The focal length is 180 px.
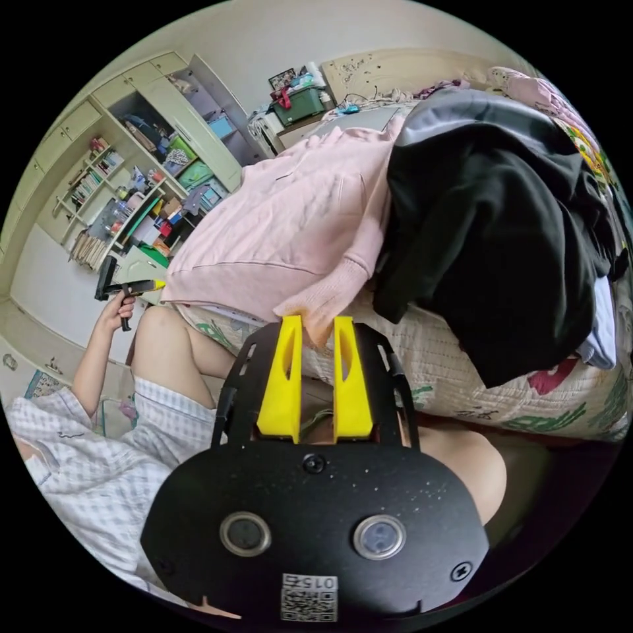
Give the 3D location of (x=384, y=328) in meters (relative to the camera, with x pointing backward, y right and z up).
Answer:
(-0.317, 0.126, -0.012)

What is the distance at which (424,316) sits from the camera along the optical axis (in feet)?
0.932

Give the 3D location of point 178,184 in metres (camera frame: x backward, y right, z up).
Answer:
(-2.060, -2.276, 2.279)

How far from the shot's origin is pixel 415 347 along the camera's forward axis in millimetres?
307

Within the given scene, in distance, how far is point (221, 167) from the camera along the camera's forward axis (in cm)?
256.3

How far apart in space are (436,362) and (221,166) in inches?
169.87

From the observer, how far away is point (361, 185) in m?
0.382

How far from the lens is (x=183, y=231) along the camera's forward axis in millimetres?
2720

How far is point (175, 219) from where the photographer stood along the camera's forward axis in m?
2.337

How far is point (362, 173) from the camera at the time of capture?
408mm

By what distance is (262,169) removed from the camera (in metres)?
0.877

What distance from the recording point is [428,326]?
0.940 feet

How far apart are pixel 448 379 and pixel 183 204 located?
3266 millimetres

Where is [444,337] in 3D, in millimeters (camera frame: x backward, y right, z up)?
(-278, 228, -28)
